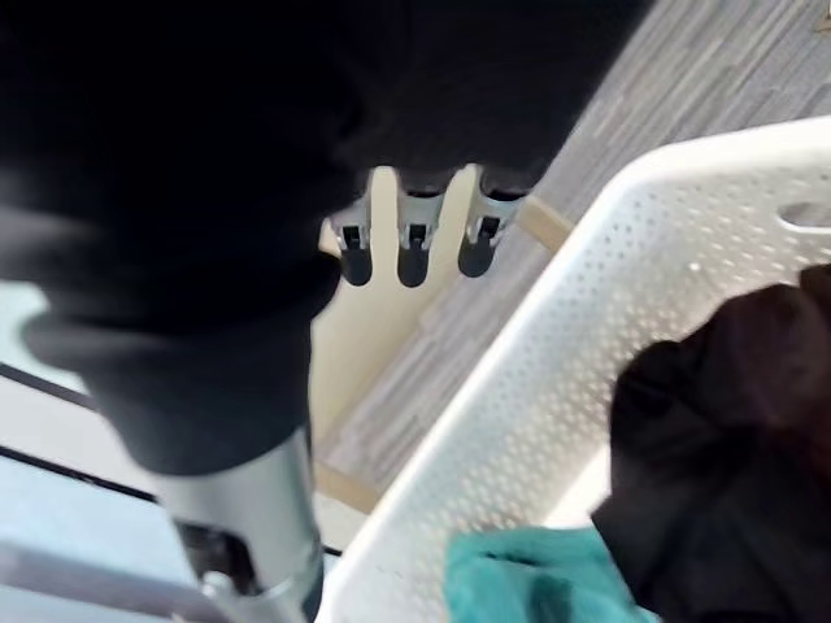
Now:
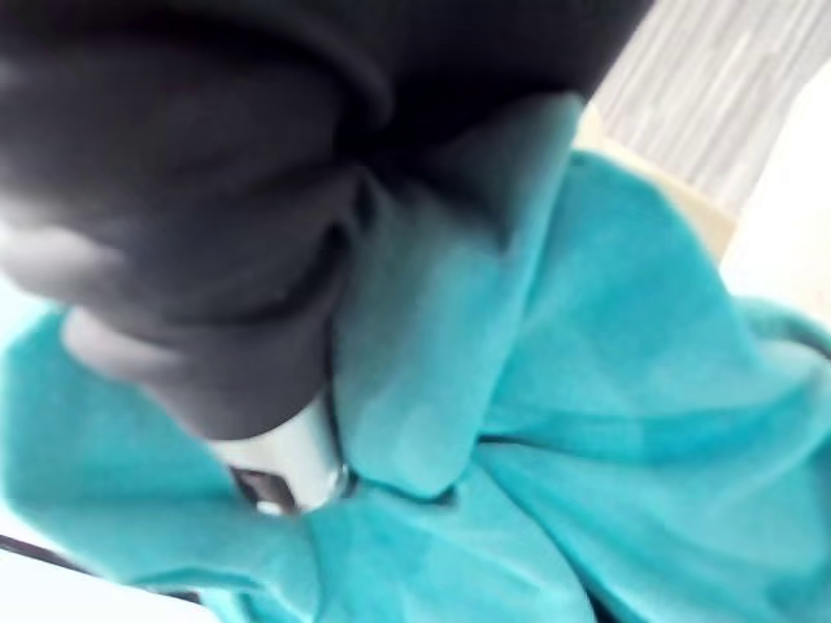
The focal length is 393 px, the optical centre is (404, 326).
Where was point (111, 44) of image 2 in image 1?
on the gripper
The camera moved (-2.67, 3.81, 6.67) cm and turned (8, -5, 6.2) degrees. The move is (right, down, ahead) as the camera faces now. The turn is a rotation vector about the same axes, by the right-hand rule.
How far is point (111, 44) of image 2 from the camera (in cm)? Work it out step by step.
Match in image 1: it moves with the camera, so can't triangulate
Estimated depth ~ 3.5 cm
